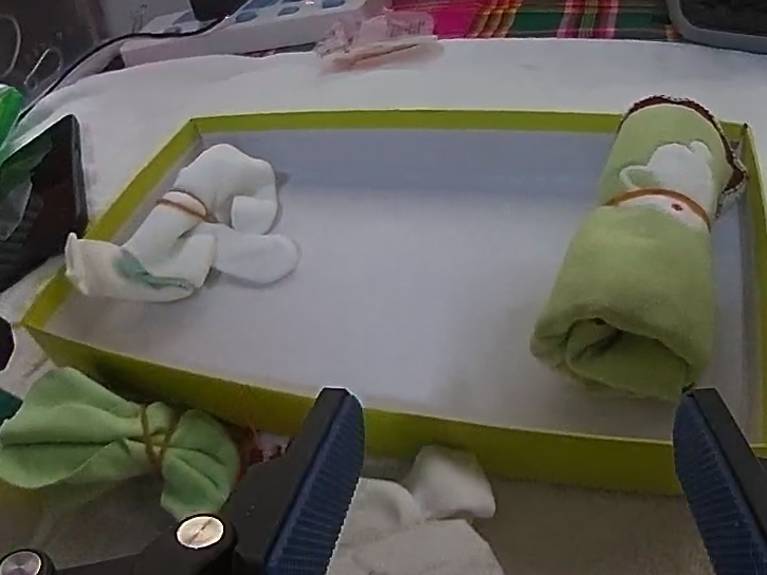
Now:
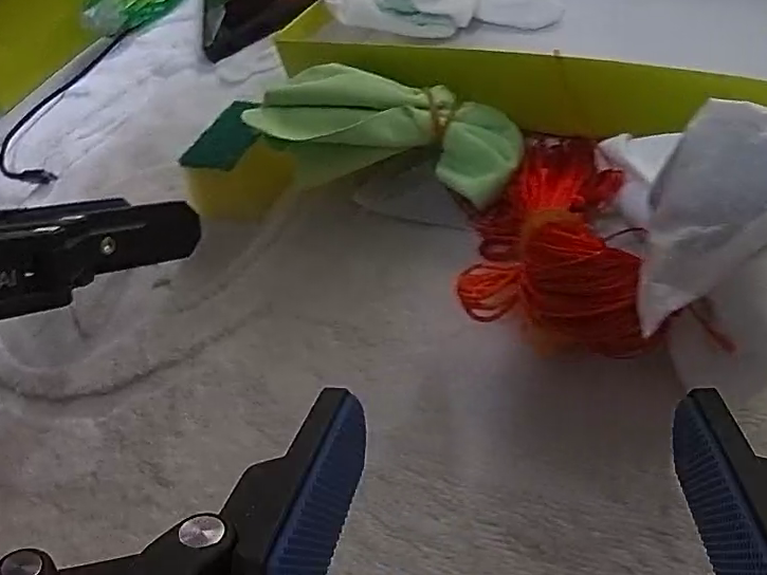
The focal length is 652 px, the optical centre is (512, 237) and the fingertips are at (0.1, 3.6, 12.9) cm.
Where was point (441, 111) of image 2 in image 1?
[156, 439]
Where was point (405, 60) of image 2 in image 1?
[128, 369]
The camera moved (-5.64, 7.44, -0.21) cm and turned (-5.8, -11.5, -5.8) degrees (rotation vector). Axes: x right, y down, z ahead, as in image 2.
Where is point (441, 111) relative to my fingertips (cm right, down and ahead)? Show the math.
Same point in image 1: (156, 439)
Lens distortion: too large to triangulate
Depth by eye ≈ 20.3 cm
Right of the camera = (x - centre x) × depth / focal length = (441 - 512) × 20.3 / 652 = -2.2 cm
Down from the camera = (y - centre y) × depth / focal length = (111 - 237) × 20.3 / 652 = -3.9 cm
Offset = (right, down, depth) - fingertips = (-2.2, -3.9, 20.3) - (0.1, 3.6, 12.9) = (-2.3, -7.5, 7.4) cm
If I closed now, would that point be between the fingertips? no
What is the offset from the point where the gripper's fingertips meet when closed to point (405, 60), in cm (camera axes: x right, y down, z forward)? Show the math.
Same point in image 1: (128, 369)
Lens distortion: too large to triangulate
Depth by eye ≈ 22.2 cm
Right of the camera ≈ -3.8 cm
Down from the camera ≈ -6.3 cm
Offset = (right, down, depth) - fingertips = (-3.8, -6.3, 22.2) - (0.1, 3.6, 12.9) = (-3.9, -9.9, 9.3) cm
If I closed now, would that point be between the fingertips? no
